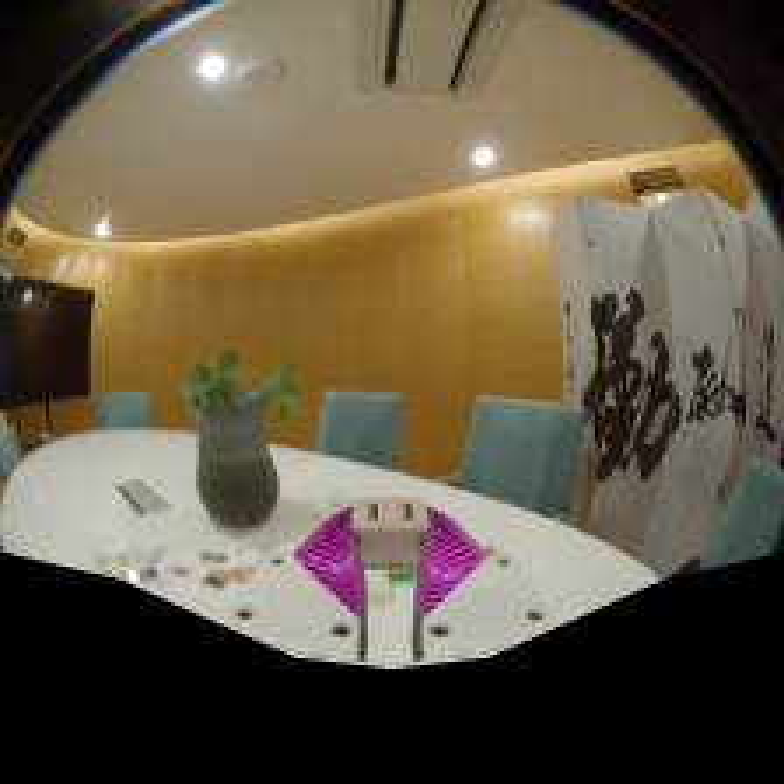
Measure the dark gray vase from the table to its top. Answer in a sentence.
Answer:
The dark gray vase stands 10.1 in high.
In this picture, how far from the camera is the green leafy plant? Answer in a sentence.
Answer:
The green leafy plant sits 20.0 in from the camera.
